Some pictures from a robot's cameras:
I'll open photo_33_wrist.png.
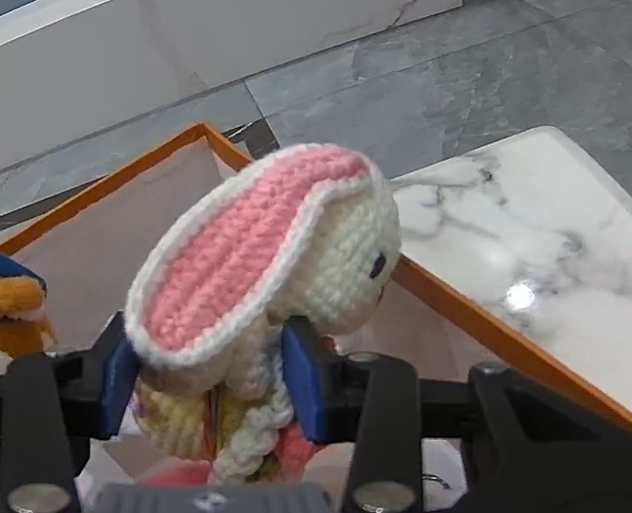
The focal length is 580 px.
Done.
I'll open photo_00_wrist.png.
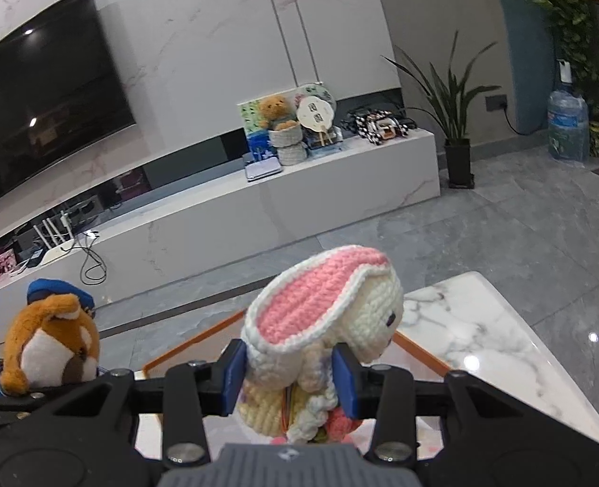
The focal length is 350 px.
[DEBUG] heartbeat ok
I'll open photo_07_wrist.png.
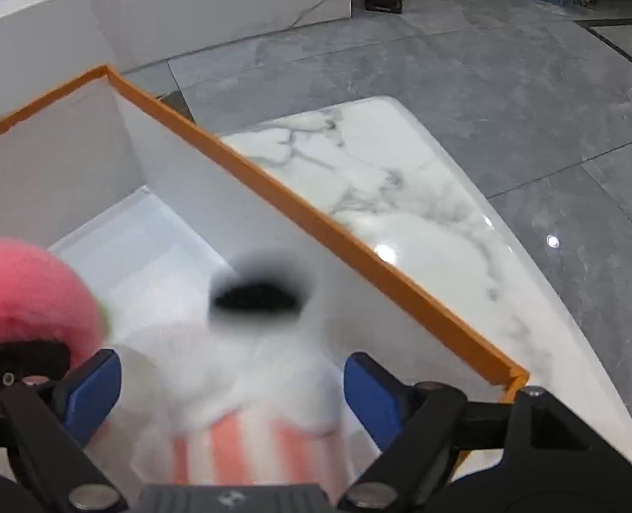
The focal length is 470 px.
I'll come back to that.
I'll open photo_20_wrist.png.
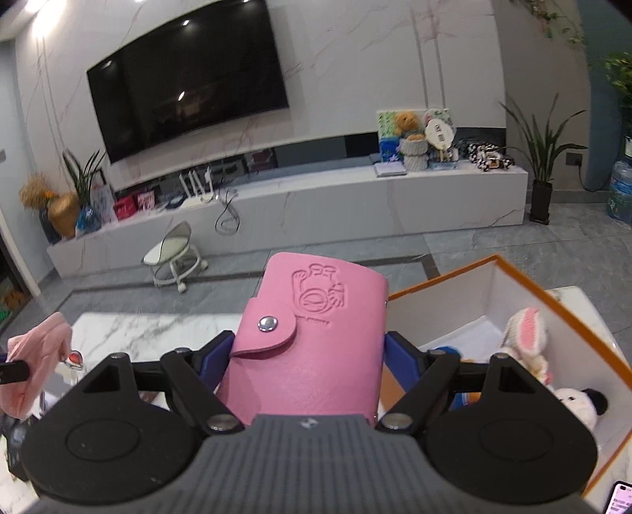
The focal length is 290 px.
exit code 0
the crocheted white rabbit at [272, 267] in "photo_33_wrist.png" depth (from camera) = 134 mm.
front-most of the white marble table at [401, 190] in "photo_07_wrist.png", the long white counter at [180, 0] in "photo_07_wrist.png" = The white marble table.
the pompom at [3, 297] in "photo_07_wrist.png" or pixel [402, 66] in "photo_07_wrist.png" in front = The pompom at [3, 297] in "photo_07_wrist.png".
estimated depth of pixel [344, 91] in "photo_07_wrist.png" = 1164 mm.
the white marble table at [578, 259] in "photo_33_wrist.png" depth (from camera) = 330 mm.
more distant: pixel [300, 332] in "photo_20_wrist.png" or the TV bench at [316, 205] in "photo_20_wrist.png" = The TV bench at [316, 205] in "photo_20_wrist.png".
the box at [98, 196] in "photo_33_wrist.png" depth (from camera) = 266 mm.
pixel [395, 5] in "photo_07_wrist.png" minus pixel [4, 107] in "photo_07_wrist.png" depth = 332 mm.
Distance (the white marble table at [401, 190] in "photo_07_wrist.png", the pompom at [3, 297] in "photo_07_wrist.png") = 290 mm.
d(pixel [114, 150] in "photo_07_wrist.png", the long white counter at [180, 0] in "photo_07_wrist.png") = 1100 mm.
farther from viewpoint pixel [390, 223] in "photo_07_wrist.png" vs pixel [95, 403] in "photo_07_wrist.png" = Pixel [390, 223] in "photo_07_wrist.png".
